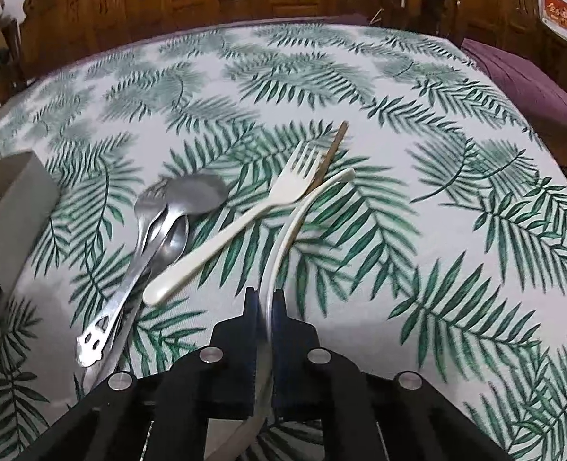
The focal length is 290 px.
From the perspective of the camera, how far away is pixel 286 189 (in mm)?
203

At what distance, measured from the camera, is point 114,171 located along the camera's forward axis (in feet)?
0.792

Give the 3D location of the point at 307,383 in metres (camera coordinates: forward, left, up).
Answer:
(0.075, -0.007, -0.043)

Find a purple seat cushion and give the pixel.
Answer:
(526,87)

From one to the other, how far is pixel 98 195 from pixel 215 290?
155 mm

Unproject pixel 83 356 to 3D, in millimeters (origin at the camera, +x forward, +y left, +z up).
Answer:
(136, 122, -79)

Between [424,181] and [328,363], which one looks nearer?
[328,363]

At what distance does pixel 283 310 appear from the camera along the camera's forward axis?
10.8 cm

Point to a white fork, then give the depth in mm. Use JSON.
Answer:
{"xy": [228, 239], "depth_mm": 176}

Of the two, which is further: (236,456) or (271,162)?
(271,162)

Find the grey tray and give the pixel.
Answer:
[11, 201]

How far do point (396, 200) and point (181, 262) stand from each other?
0.489 feet

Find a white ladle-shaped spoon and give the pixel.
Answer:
(298, 220)

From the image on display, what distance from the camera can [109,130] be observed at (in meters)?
0.292

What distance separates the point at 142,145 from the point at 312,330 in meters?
0.254

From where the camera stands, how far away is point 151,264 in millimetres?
171

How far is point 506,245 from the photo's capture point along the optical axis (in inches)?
6.51

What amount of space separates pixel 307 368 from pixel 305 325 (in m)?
0.022

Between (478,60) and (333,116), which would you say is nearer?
(333,116)

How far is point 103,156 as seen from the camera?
0.851 ft

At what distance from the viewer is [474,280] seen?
0.153 metres

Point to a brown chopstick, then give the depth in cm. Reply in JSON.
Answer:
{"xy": [332, 151], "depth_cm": 22.6}
